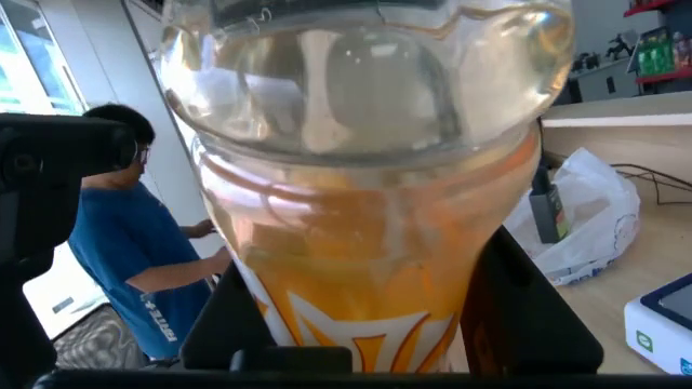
- excess range of pixel (647, 51) relative to pixel (637, 164): 110.8 cm
- excess range of pixel (644, 67) relative to pixel (595, 233): 136.5 cm
- excess range of pixel (556, 134) relative to pixel (675, 331): 73.6 cm
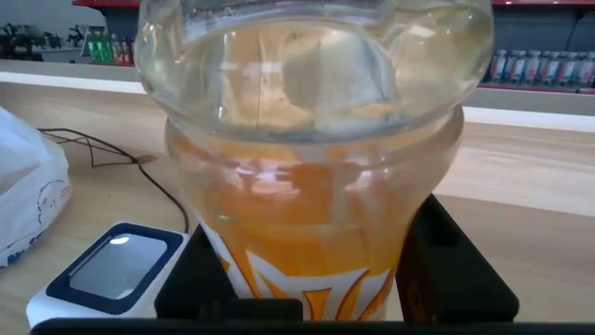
- excess range of pixel (95, 141) relative to pixel (539, 101): 28.0 cm
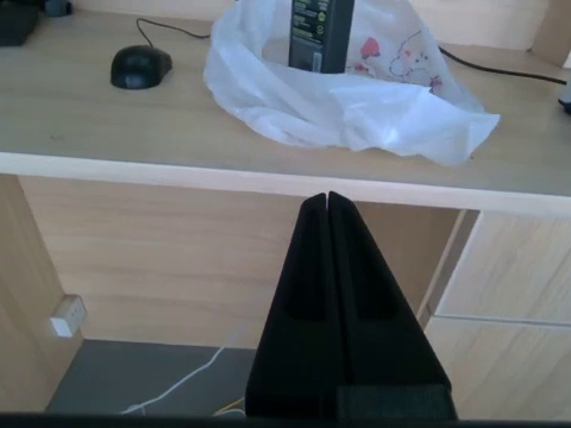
- excess range of pixel (91, 363) relative to pixel (25, 272): 21.0 cm
